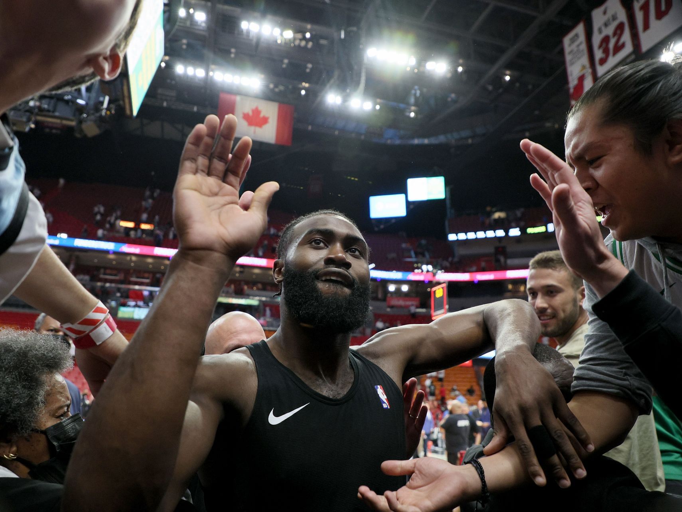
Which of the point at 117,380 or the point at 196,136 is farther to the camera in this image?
the point at 196,136

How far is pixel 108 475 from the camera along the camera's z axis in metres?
0.99

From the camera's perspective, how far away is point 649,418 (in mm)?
2640

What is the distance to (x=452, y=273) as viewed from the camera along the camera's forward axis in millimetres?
27771

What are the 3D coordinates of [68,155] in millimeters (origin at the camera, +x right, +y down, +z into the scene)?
(-14775, -5424, 25517)

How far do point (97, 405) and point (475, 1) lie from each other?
638 inches

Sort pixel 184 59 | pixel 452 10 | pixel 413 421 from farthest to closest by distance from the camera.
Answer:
pixel 184 59
pixel 452 10
pixel 413 421

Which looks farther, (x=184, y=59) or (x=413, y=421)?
(x=184, y=59)

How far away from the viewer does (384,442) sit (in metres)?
1.98

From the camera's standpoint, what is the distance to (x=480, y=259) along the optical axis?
28.7 meters

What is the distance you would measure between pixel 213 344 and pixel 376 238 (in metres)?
28.5

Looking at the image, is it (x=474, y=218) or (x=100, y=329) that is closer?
(x=100, y=329)

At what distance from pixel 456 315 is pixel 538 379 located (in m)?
1.01

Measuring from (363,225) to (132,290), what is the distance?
15.5 m

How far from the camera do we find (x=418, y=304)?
94.3 ft

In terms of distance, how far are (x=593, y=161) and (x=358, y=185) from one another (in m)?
27.5

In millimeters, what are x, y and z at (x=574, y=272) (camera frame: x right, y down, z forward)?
(683, 47, 1409)

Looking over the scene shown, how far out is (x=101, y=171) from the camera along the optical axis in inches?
1044

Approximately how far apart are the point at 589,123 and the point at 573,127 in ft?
0.25

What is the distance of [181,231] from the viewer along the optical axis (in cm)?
119

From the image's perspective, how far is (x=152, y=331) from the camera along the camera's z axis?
1.07 meters

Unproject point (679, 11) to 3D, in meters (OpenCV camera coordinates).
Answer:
(4.37, -3.15, 6.24)

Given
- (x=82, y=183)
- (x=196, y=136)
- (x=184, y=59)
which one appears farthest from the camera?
(x=82, y=183)
